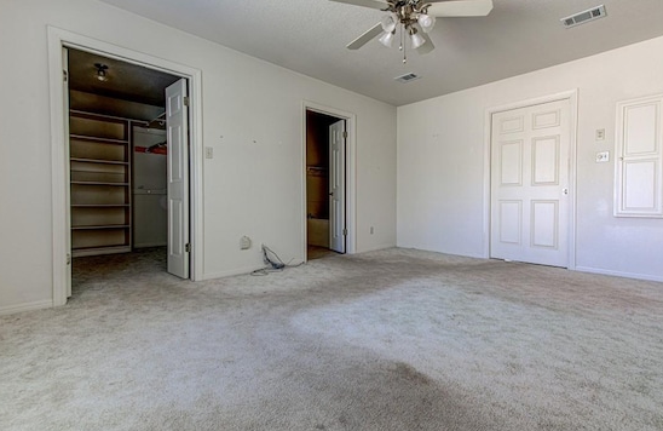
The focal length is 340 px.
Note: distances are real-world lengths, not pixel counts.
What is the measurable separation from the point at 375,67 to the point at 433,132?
1.78 m

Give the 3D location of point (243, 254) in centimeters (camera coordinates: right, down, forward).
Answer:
(-101, 46, 400)

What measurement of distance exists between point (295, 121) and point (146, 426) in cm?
378

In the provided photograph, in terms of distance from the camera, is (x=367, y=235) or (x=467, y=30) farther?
(x=367, y=235)

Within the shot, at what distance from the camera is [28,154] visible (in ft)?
8.79

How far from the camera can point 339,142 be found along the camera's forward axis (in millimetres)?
5417

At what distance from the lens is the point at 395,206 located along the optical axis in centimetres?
603

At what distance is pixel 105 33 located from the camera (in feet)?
9.96

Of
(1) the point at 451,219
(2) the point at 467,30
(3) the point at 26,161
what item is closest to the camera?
(3) the point at 26,161

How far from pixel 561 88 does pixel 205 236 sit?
459 centimetres

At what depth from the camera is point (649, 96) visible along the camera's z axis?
3.36m

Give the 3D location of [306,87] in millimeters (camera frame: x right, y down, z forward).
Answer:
(-320, -1715, 4594)

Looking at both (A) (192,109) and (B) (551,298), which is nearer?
(B) (551,298)

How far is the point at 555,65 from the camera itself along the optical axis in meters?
4.07

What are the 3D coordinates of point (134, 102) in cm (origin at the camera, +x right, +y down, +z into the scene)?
(-317, -183, 571)

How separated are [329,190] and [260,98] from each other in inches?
83.9

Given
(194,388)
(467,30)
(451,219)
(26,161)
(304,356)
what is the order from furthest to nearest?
(451,219), (467,30), (26,161), (304,356), (194,388)

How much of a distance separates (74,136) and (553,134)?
6718 mm

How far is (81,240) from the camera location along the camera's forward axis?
17.9ft

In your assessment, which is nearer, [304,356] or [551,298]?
[304,356]

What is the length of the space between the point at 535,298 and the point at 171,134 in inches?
160

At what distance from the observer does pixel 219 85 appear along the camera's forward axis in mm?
3779

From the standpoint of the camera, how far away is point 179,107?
3.74 metres
